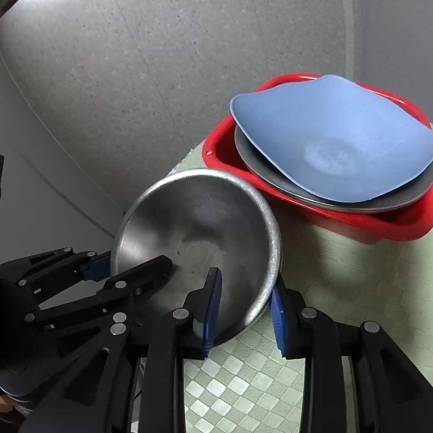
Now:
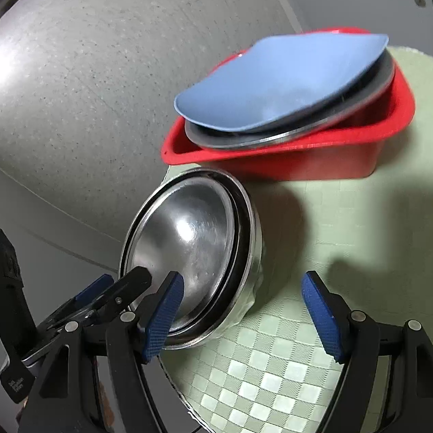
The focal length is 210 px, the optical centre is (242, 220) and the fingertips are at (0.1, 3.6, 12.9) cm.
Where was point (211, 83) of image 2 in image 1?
[270, 98]
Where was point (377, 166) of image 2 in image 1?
[381, 239]
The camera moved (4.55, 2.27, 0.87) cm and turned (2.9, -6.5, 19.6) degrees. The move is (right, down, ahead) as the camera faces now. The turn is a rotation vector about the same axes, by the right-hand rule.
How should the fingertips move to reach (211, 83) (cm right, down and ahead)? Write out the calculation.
Match in image 1: (270, 98)
Lens distortion: too large to triangulate
Depth ≈ 21.0 cm
Right of the camera ≈ -3.8 cm
Down from the camera ≈ -16.5 cm
Offset = (right, down, depth) - fingertips = (-3.8, -16.5, 21.0) - (0.1, 3.6, 12.9) = (-3.9, -20.1, 8.1) cm
Would closing now pinch that exact spot? no
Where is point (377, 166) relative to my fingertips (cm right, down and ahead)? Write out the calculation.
Match in image 1: (381, 239)
Lens distortion: too large to triangulate
Depth ≈ 17.2 cm
Right of the camera ≈ 13.4 cm
Down from the camera ≈ -5.4 cm
Offset = (right, down, depth) - fingertips = (13.4, -5.4, 17.2) - (0.1, 3.6, 12.9) = (13.3, -9.0, 4.3) cm
Would closing now pinch that exact spot? no
